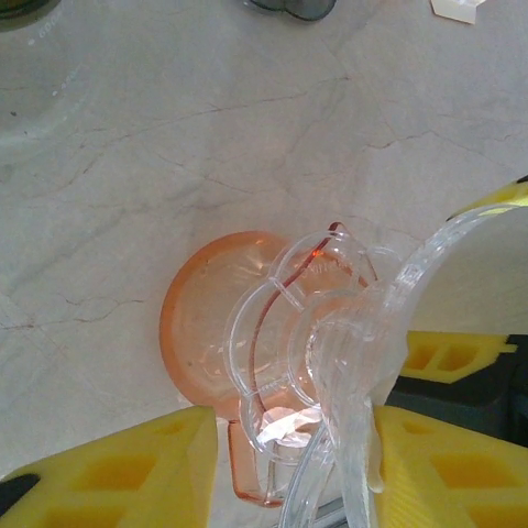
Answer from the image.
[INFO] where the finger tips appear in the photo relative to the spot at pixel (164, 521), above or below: Above.
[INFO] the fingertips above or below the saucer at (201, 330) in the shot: Below.
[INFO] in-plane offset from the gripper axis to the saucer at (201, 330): 5 centimeters left; 7 centimeters down.
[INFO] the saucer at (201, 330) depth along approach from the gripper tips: 13 centimeters.
